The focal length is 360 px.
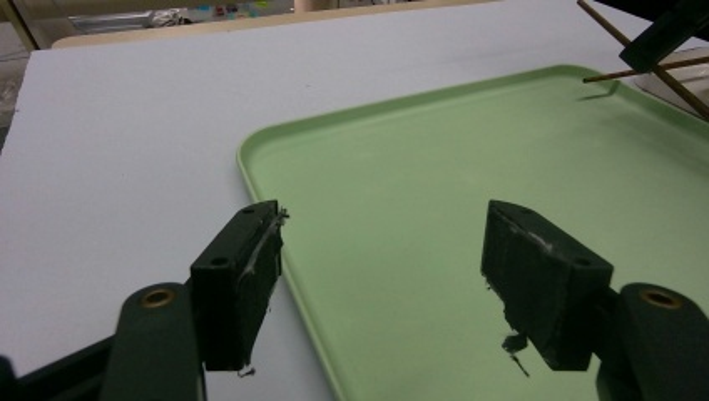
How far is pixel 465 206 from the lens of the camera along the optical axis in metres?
0.24

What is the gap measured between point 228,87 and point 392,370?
0.29 meters

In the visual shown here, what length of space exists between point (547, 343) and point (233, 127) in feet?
0.92

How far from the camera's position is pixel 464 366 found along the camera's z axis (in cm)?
16.9

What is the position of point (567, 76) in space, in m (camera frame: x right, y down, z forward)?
(0.229, -0.134, 0.387)

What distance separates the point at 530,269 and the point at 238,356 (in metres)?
0.06

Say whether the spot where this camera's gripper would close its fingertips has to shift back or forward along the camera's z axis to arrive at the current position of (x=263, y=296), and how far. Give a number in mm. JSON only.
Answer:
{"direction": "back", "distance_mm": 29}

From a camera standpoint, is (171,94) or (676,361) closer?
(676,361)

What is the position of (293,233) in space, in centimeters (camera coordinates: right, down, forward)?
(-3.7, 2.0, 22.1)

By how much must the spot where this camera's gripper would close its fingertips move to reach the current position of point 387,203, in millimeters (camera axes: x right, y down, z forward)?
(12, -6, 129)

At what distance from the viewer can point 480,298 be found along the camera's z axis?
0.642ft

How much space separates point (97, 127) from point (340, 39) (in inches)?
10.95

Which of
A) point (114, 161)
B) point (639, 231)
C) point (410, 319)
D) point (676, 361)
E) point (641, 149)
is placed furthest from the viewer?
point (641, 149)

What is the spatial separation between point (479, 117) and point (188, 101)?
261mm

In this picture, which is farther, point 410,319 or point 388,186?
point 388,186

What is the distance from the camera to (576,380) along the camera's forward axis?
16.7 centimetres

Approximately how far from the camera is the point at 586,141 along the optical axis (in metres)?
0.31

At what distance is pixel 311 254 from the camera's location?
0.21m

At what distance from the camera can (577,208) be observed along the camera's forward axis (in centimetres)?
24.8

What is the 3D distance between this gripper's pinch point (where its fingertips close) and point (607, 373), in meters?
0.07

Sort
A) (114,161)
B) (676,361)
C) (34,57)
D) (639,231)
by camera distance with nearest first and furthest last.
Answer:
(676,361), (639,231), (114,161), (34,57)

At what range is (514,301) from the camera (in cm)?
8.6

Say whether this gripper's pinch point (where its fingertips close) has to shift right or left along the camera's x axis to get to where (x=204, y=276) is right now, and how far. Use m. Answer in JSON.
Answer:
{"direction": "left", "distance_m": 0.037}

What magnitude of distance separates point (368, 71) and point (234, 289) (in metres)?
0.35

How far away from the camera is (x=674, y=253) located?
8.81 inches

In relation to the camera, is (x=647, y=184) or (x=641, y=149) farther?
(x=641, y=149)

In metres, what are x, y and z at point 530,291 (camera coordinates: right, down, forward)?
(0.039, 0.020, 0.079)
